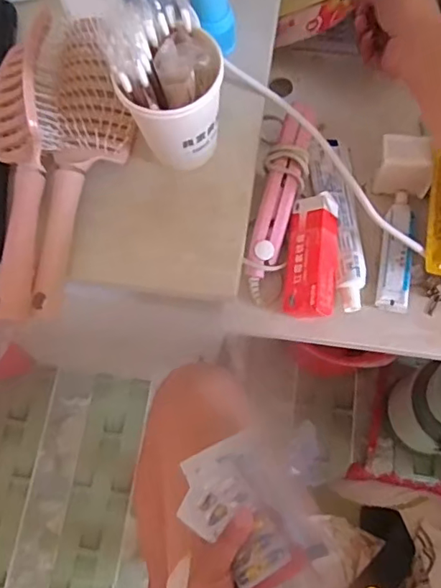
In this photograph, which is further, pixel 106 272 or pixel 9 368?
pixel 9 368

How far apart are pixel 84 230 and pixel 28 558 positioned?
84.2 centimetres

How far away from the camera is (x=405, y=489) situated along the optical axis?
1.965 ft

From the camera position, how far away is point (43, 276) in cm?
38.2

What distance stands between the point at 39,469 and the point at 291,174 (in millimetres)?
847

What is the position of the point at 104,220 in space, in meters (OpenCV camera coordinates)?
(-0.089, -0.058, 0.419)

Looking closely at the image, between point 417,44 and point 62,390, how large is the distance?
0.954m

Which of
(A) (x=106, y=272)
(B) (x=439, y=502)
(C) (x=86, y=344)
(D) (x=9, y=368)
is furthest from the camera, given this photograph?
(C) (x=86, y=344)

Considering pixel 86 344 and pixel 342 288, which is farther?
pixel 86 344

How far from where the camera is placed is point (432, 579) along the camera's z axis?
1.671 ft

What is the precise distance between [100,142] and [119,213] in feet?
0.180

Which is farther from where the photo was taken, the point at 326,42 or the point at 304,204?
the point at 326,42

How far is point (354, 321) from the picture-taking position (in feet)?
1.551

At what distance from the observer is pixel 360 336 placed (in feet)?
1.554

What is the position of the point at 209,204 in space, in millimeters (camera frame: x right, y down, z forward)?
(-8, -70, 414)

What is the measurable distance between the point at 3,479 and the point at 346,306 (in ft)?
2.856

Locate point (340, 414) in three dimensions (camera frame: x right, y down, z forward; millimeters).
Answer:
(236, 235, 1053)

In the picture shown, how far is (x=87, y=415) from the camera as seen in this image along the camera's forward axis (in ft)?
3.562

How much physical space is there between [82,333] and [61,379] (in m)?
0.113

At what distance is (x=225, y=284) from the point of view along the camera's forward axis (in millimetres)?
391

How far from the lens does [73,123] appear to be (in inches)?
15.87

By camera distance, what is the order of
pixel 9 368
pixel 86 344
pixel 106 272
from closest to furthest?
pixel 106 272, pixel 9 368, pixel 86 344

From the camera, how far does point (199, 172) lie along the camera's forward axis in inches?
16.56
